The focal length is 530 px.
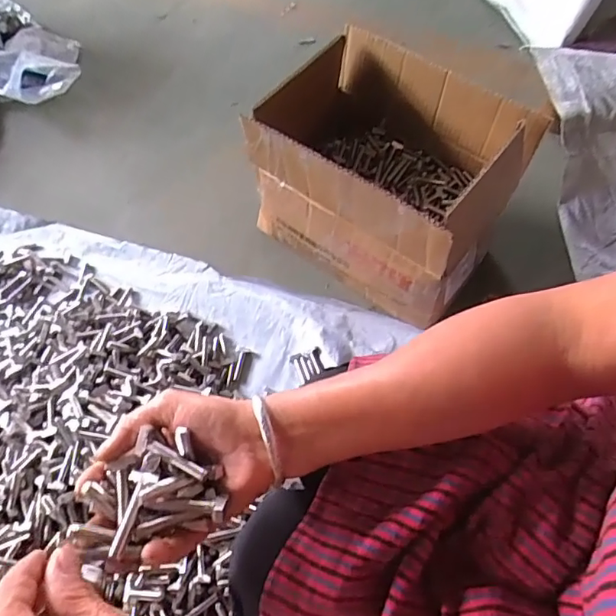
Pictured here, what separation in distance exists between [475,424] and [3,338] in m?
0.780

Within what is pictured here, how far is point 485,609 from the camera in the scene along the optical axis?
353mm

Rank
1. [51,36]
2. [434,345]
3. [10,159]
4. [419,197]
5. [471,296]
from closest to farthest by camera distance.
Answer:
1. [434,345]
2. [419,197]
3. [471,296]
4. [10,159]
5. [51,36]

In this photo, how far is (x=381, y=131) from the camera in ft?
2.841

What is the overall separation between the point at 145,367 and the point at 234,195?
40.7 cm

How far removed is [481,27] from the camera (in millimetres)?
1131

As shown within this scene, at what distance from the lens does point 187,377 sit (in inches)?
30.77

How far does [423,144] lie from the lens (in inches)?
33.42

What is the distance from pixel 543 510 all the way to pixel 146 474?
0.911 ft

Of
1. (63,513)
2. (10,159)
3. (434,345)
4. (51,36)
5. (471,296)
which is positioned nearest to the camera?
(434,345)

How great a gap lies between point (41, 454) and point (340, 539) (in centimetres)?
50.0

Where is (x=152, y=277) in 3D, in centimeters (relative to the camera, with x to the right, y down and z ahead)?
(-27.0, -5.2, 91.6)

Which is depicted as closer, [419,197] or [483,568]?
[483,568]

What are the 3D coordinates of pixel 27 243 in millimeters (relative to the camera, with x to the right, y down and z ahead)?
(-509, -117, 956)

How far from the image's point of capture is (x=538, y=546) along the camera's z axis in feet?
1.197

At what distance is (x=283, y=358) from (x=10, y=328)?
448mm

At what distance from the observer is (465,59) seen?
3.657ft

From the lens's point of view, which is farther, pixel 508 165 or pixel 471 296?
pixel 471 296

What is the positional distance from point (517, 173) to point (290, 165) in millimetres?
311

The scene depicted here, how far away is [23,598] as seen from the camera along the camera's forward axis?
199mm

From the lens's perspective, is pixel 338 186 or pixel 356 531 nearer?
pixel 356 531

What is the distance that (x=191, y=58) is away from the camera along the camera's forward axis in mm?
1150

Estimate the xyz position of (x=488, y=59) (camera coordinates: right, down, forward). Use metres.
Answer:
(0.384, -0.526, 1.120)
